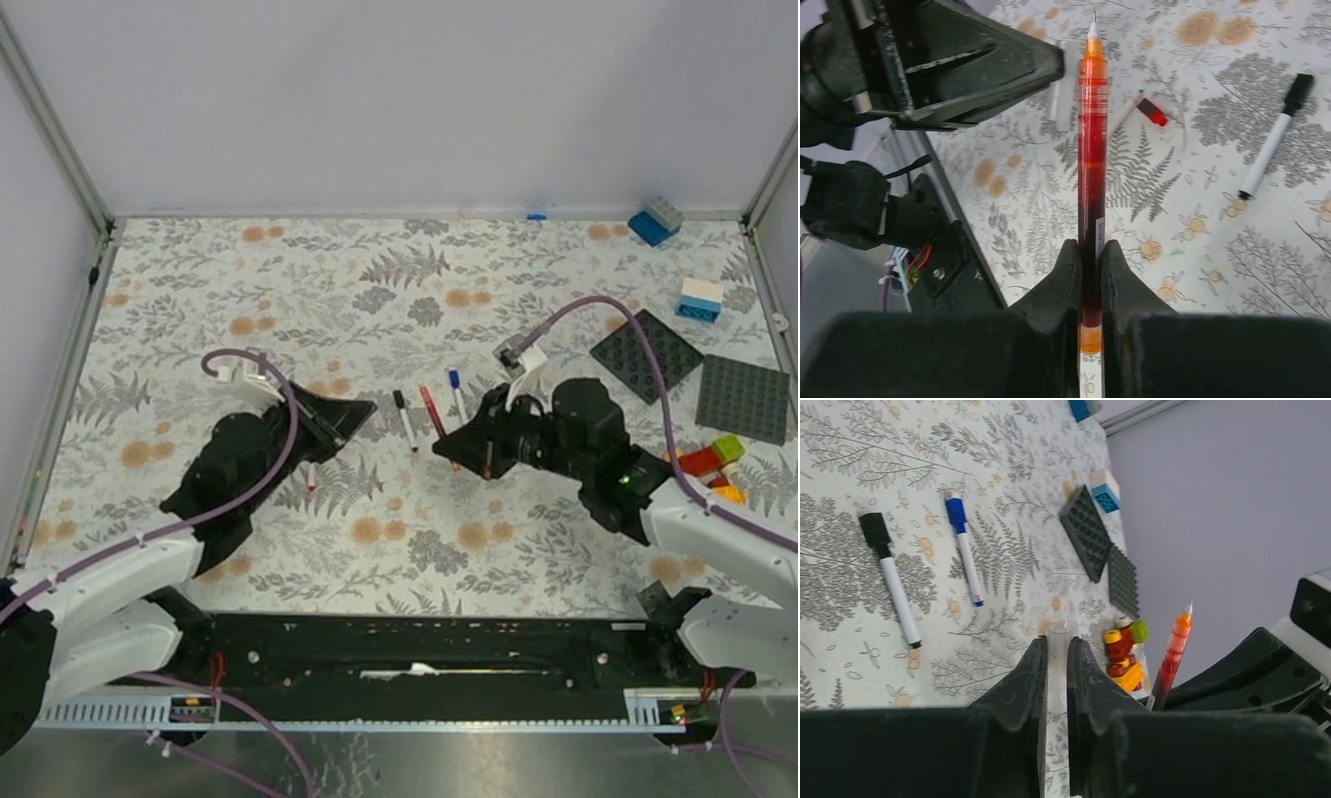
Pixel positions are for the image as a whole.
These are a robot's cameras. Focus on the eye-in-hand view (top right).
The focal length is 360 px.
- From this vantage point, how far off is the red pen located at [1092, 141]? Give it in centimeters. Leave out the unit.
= 11.6
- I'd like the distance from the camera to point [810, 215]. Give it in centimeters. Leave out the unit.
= 38.1
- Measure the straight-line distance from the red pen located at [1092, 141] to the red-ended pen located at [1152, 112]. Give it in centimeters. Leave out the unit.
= 23.3
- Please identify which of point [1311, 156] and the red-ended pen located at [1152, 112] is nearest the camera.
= point [1311, 156]
